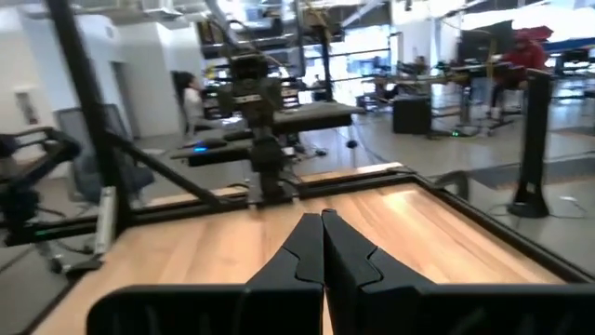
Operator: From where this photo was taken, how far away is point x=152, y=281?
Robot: 0.50 metres
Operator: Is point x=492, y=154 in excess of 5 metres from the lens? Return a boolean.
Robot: False
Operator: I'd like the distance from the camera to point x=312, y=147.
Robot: 4.47 metres
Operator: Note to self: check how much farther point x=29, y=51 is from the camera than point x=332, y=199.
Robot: 3.00 metres
